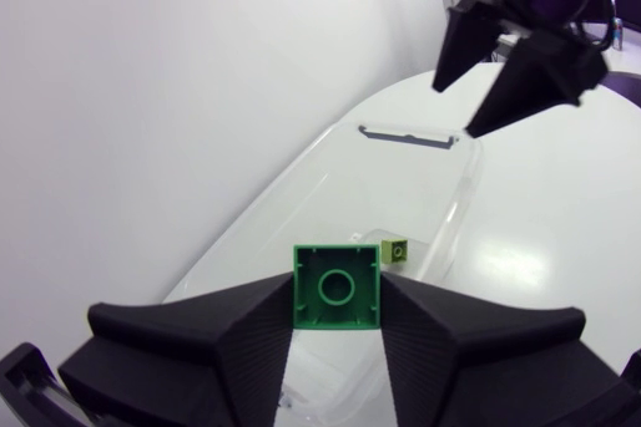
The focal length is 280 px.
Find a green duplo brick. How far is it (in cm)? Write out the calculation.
Location: (337, 286)
Edges: (336, 245), (336, 329)
Apparent size = 329 - 245 = 84 px
Actual size ~ 3.2 cm
Distance = focal length * actual size / apparent size = 280 * 3.2 / 84 = 10.7 cm
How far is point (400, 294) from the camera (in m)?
0.075
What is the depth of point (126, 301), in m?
0.410
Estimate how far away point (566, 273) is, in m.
0.275
